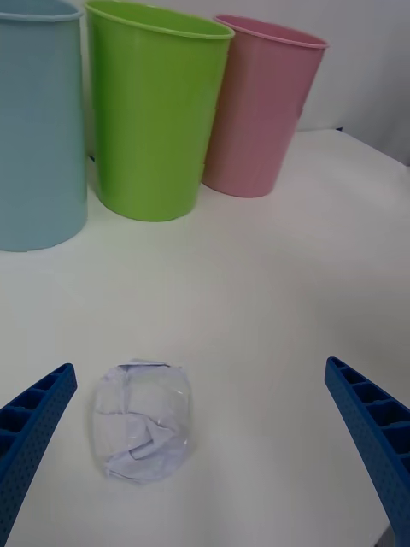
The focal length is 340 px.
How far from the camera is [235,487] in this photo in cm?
23.1

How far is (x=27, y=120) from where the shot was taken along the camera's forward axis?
294mm

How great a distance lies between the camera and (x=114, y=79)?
35.0cm

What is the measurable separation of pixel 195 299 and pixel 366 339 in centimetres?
19.0

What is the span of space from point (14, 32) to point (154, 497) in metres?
0.34

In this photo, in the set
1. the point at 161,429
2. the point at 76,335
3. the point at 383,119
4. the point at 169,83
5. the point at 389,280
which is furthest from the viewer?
the point at 383,119

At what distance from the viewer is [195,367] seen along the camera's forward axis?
29.9cm

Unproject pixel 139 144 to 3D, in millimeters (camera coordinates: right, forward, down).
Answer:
(-74, 390, -153)

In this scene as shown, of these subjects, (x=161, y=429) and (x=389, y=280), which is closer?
(x=161, y=429)

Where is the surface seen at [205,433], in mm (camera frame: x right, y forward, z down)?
(1, 256, 121)

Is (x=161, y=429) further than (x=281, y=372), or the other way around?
(x=281, y=372)

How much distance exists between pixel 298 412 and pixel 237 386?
55 mm

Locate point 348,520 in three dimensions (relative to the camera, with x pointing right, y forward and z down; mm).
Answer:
(100, 230, 170)

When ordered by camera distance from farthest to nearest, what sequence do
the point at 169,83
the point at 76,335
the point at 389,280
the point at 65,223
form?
1. the point at 389,280
2. the point at 65,223
3. the point at 169,83
4. the point at 76,335

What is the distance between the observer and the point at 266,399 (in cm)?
28.6

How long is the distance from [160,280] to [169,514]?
0.734ft

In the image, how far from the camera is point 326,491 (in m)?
0.24

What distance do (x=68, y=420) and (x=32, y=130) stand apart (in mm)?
252

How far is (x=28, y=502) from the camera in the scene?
0.679 feet

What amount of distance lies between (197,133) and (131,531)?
1.277 feet

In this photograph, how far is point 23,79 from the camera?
0.27m

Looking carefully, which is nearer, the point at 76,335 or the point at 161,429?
the point at 161,429

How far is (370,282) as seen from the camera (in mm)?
436
